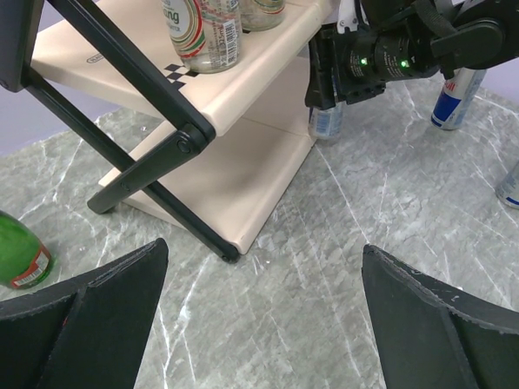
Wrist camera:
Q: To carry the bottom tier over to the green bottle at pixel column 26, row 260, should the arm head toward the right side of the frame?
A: no
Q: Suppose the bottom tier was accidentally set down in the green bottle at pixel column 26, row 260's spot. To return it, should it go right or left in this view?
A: right
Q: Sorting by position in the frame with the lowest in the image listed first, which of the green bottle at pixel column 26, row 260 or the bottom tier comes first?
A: the green bottle
